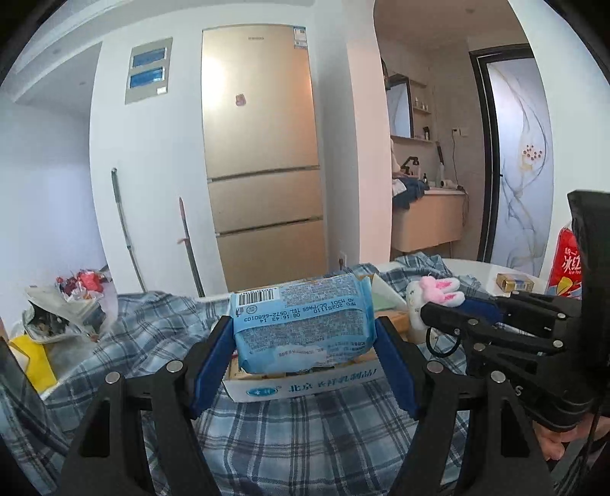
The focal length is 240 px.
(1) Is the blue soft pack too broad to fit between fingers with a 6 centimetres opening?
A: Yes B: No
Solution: B
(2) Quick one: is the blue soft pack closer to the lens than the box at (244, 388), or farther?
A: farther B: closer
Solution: B
